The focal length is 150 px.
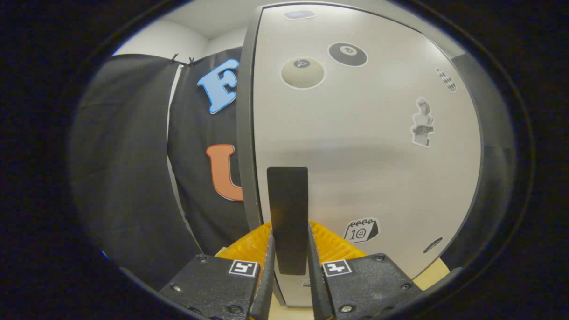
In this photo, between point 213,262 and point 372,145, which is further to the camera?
point 372,145

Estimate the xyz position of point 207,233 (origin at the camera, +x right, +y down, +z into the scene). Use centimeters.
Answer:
(-44.3, 46.7, 69.6)

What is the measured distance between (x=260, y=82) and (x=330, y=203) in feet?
0.53

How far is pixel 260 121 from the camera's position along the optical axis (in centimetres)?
14.9

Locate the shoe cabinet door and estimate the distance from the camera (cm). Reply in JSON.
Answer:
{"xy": [369, 156], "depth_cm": 13.0}

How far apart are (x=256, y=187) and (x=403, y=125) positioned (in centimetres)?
17.4

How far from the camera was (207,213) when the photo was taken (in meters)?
0.68

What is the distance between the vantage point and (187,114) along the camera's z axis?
72.0cm

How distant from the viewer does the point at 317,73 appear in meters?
0.13

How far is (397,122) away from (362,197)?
0.10 m

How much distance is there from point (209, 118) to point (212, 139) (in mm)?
141

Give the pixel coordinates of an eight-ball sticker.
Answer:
(347, 54)

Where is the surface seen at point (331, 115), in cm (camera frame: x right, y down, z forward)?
(4.4, -4.8, 13.5)

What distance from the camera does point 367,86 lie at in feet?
0.41

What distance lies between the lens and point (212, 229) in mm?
687

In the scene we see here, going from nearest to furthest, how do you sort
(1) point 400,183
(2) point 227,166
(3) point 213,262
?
(3) point 213,262 < (1) point 400,183 < (2) point 227,166

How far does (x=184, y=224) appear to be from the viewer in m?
0.68

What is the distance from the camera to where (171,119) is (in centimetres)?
71.3

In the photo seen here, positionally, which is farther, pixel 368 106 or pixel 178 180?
pixel 178 180
